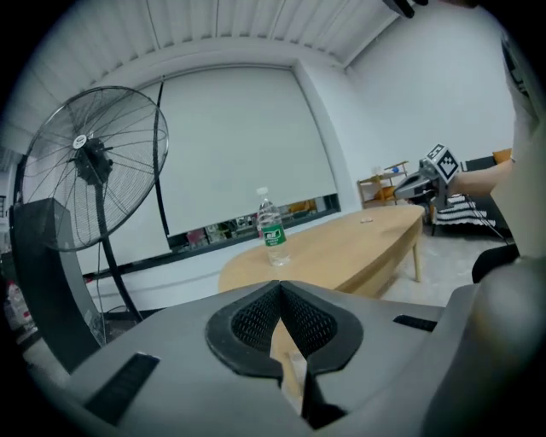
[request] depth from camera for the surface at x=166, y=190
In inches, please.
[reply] 35.5 inches
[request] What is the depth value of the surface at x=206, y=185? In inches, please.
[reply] 39.5 inches
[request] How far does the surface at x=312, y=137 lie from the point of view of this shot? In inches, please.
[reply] 51.8 inches
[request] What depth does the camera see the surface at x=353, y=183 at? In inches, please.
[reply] 47.4 inches
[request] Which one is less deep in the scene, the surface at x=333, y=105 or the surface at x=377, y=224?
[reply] the surface at x=377, y=224
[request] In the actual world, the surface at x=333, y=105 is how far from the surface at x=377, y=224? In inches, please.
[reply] 62.0 inches
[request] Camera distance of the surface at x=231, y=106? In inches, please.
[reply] 41.4 inches
